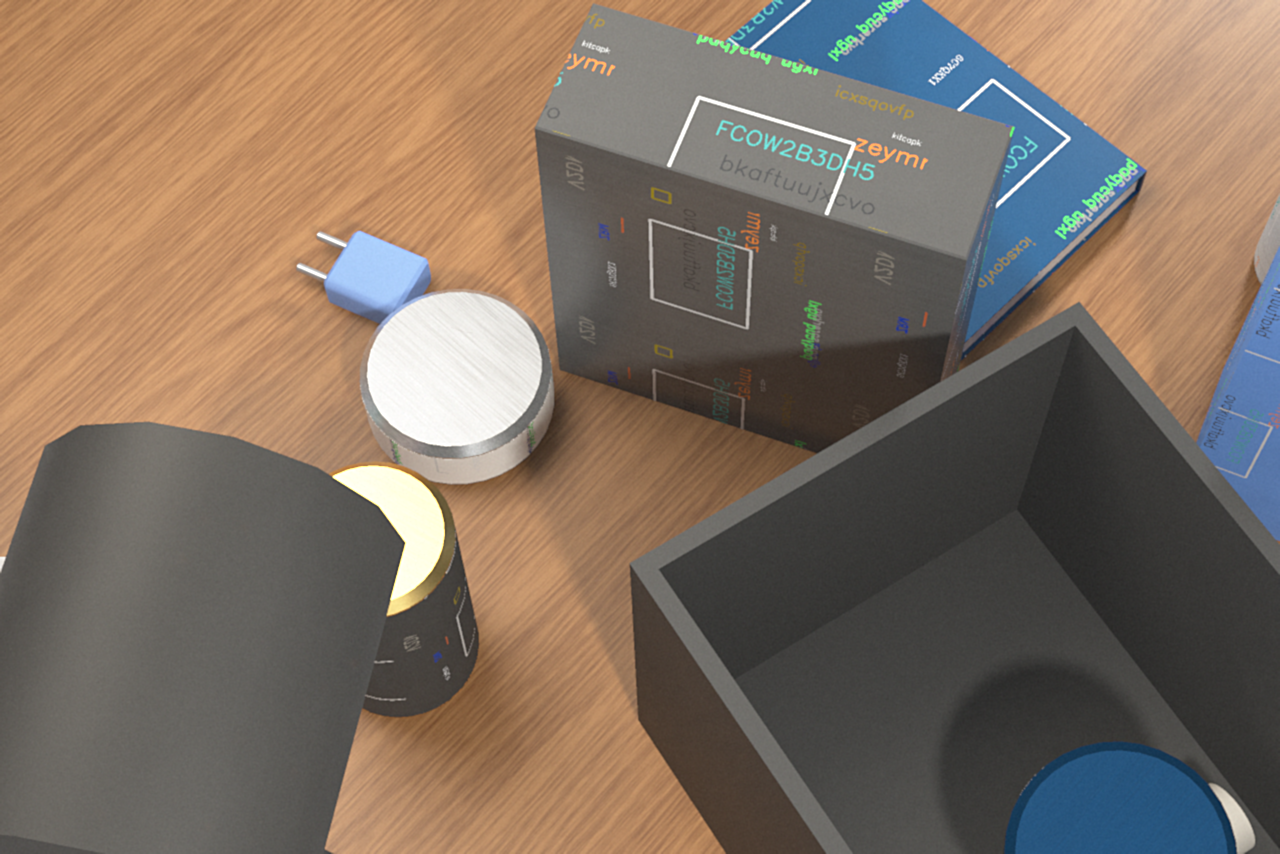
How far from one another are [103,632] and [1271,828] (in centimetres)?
60.8

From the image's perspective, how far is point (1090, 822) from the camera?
2.751 feet

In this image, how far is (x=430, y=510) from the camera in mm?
872

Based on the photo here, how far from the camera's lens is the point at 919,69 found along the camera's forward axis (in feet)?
3.561

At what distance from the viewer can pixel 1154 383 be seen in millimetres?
1028

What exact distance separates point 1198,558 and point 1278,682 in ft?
0.179

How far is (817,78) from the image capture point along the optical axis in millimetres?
867

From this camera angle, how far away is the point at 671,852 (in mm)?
934

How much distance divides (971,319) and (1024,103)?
122 millimetres

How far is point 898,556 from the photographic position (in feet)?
3.135

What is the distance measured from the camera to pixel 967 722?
0.954 meters

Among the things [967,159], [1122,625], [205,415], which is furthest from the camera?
[205,415]

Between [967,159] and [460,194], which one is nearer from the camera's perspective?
[967,159]

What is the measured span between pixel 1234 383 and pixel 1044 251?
162 millimetres

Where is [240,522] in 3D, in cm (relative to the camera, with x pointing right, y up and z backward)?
(-8.3, -2.0, -46.7)

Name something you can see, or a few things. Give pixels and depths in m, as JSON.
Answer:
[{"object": "can", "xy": [457, 386], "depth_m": 0.994}, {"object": "box", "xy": [758, 230], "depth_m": 0.865}]

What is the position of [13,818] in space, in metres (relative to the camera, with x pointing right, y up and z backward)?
(-0.121, -0.076, -0.437)
